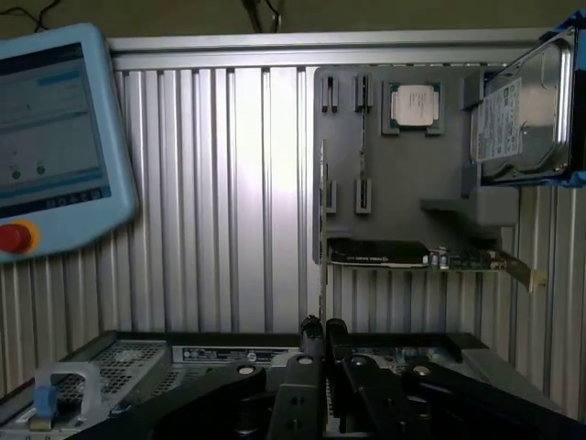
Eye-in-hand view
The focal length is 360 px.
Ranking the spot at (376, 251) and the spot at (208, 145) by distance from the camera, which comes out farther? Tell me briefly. That would be the spot at (208, 145).
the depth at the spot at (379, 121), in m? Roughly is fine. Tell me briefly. 0.38 m, roughly.
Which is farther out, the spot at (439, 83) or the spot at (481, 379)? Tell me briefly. I think the spot at (439, 83).
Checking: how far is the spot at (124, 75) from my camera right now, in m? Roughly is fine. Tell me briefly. Maybe 0.40 m.
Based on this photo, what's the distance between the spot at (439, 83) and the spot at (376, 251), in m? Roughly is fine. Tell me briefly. About 0.19 m.
